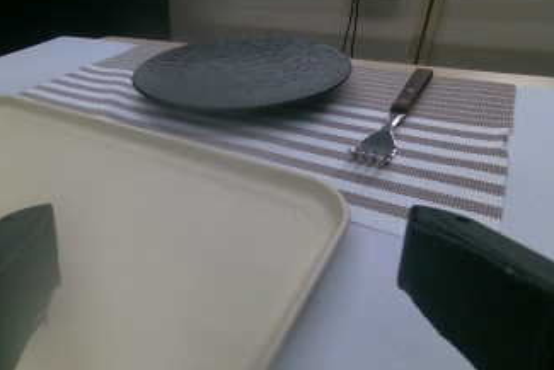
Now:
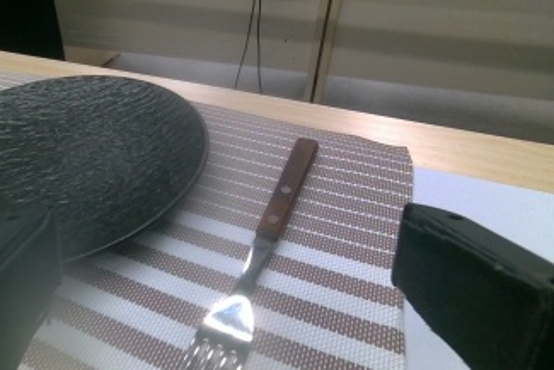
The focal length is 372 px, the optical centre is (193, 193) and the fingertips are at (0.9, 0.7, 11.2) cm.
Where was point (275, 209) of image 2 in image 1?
[404, 97]
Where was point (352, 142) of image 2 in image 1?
[460, 80]
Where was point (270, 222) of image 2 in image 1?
[400, 102]
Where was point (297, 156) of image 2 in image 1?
[418, 75]
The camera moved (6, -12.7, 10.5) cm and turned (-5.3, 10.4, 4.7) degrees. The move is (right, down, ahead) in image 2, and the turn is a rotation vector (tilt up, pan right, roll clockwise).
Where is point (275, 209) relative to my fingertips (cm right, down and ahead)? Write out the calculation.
In image 1: (404, 97)
Lens distortion: small
Without the rotation = (404, 97) rotated by (5.3, -10.4, -4.7) degrees = (318, 55)
Parallax in y = 55 − 209 = -154 px
Pixels from centre = 55 − 193 = -138 px
Depth = (focal length × move down − pixels from centre × move ahead) / parallax = (372 × (-12.7) − (-138) × 10.5) / (-154) = (-4724.4 − (-1449)) / (-154) = -3275.4 / (-154) = 21.3 cm
Right of the camera = (x − centre x) × depth / focal length = (275 − 193) × 21.3 / 372 = 4.7 cm
Down from the camera = (y − centre y) × depth / focal length = (209 − 193) × 21.3 / 372 = 0.9 cm
From the fingertips = (right, down, depth) − fingertips = (4.7, 0.9, 21.3) − (0.9, 0.7, 11.2) = (3.8, 0.2, 10.1) cm
Between the fingers? no
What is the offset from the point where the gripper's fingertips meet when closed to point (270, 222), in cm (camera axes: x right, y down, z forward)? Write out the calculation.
In image 1: (400, 102)
Lens distortion: small
Without the rotation = (400, 102) rotated by (5.3, -10.4, -4.7) degrees = (314, 60)
Parallax in y = 60 − 222 = -162 px
Pixels from centre = 60 − 193 = -133 px
Depth = (focal length × move down − pixels from centre × move ahead) / parallax = (372 × (-12.7) − (-133) × 10.5) / (-162) = (-4724.4 − (-1396.5)) / (-162) = -3327.9 / (-162) = 20.5 cm
Right of the camera = (x − centre x) × depth / focal length = (270 − 193) × 20.5 / 372 = 4.2 cm
Down from the camera = (y − centre y) × depth / focal length = (222 − 193) × 20.5 / 372 = 1.6 cm
From the fingertips = (right, down, depth) − fingertips = (4.2, 1.6, 20.5) − (0.9, 0.7, 11.2) = (3.3, 0.9, 9.3) cm
Between the fingers? no
